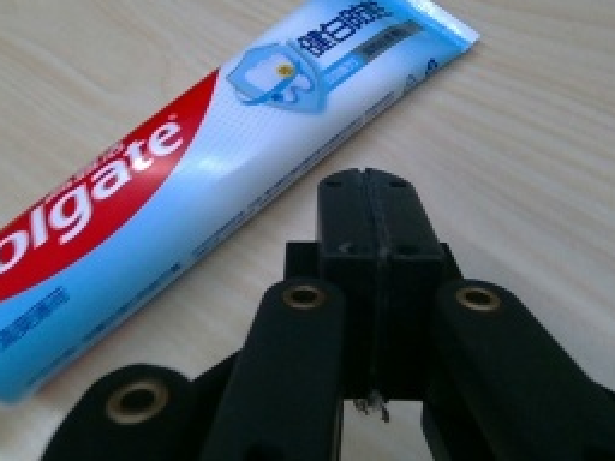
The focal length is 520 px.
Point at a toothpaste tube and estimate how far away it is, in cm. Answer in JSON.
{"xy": [116, 231], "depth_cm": 13.4}
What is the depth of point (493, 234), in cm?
15.8
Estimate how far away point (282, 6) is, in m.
0.21
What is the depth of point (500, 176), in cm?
16.7
